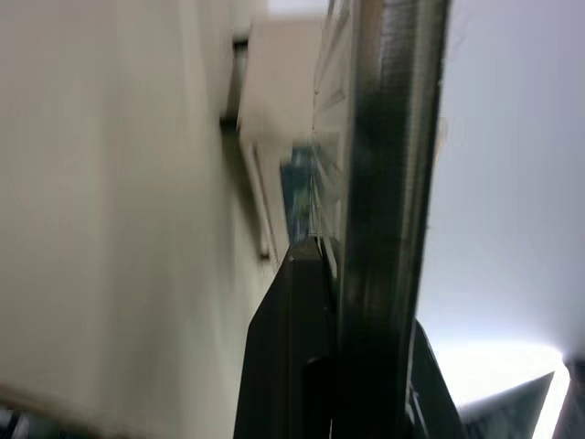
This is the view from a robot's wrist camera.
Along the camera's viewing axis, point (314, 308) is 6 cm out.
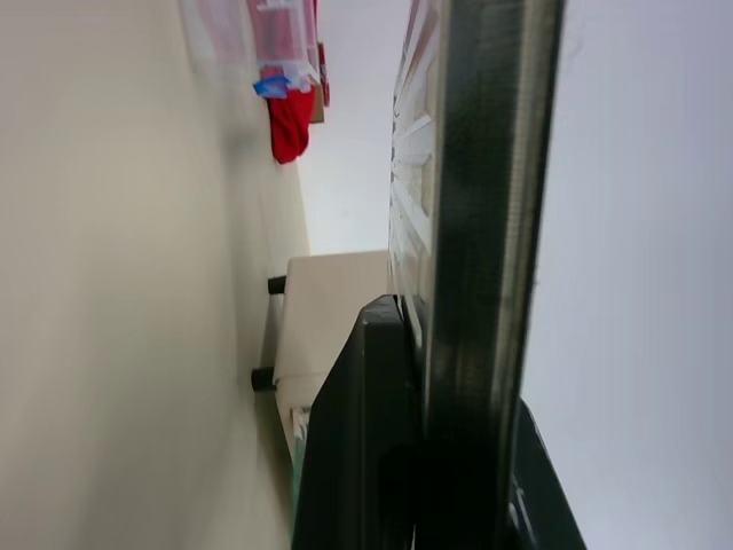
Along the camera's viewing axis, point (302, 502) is 6 cm out.
